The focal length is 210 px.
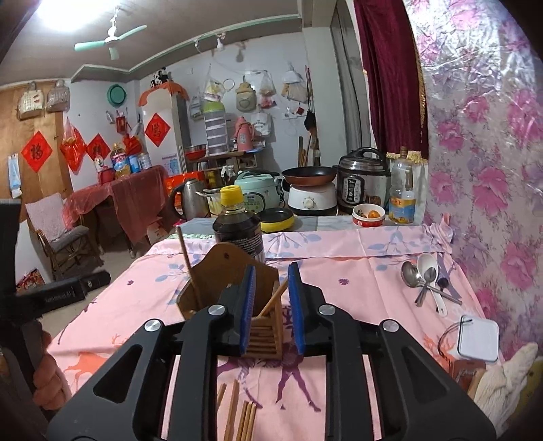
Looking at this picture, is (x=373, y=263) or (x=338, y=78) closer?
(x=373, y=263)

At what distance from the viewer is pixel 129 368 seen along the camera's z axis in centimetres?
4.4

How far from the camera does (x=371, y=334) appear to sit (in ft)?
0.209

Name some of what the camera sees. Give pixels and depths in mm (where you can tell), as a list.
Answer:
- wooden utensil holder (230, 271): 297 mm
- bowl (368, 215): 687 mm
- floral wall (492, 169)
- dark sauce bottle (239, 224): 299 mm
- kettle (187, 199): 1034 mm

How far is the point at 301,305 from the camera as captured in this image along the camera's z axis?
0.082 metres

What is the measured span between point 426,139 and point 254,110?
7.005ft

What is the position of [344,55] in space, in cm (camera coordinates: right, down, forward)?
(79.7, -176.5, 166.3)

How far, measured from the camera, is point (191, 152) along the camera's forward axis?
6.661ft

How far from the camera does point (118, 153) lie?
1.471m

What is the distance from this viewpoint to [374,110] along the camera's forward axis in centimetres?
85.8

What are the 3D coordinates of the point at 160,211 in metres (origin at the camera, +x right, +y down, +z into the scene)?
(-1.181, -0.059, 1.992)

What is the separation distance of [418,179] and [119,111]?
11.320 ft

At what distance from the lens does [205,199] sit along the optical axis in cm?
106.5

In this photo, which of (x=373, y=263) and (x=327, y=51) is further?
(x=327, y=51)

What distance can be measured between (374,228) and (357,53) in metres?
2.217

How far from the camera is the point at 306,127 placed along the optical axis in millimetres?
2201

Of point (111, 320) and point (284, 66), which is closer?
point (111, 320)

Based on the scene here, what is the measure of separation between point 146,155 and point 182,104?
90.6 centimetres
